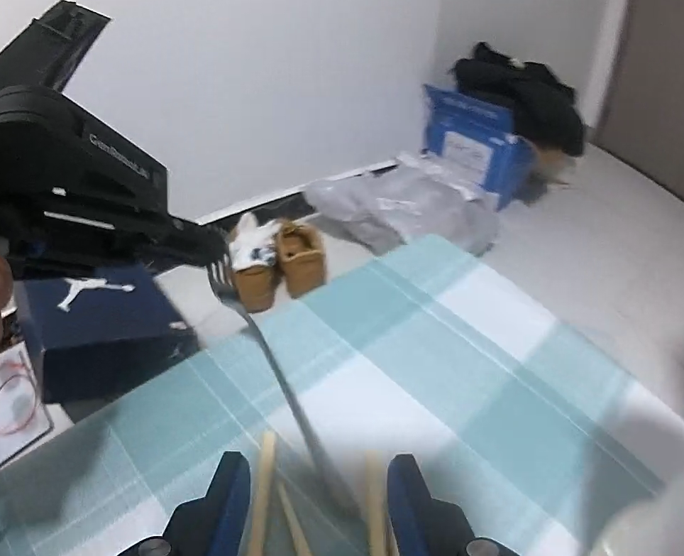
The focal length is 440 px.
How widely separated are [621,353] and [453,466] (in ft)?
2.979

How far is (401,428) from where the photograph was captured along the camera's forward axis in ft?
0.712

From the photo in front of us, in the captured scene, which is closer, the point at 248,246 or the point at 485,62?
the point at 248,246

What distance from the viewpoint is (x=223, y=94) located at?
83.3 centimetres

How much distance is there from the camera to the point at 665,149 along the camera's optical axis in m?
1.818

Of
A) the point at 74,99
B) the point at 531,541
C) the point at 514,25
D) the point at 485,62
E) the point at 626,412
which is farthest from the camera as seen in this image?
the point at 514,25

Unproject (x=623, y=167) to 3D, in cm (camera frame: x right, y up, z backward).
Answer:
(148.5, 65.0, -193.6)

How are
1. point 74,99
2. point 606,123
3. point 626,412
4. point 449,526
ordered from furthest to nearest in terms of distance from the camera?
point 606,123, point 74,99, point 626,412, point 449,526

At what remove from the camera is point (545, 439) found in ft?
0.704

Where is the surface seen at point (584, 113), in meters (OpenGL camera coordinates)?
(1.354, 0.981, -2.082)

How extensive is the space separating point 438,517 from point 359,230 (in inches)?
36.88

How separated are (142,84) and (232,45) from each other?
19.8cm

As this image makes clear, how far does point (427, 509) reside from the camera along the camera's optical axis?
8.6 cm

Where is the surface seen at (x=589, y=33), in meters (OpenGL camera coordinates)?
(1.239, 1.292, -1.700)

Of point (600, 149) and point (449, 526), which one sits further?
point (600, 149)

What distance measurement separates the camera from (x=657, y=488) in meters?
0.188

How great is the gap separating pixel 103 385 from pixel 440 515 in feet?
2.012

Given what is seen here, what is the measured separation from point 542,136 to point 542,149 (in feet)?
0.173

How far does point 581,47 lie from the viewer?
171.6 centimetres

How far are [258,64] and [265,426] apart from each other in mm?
840

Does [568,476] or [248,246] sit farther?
[248,246]

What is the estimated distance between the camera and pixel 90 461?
0.183 m

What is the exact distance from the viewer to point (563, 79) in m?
1.758
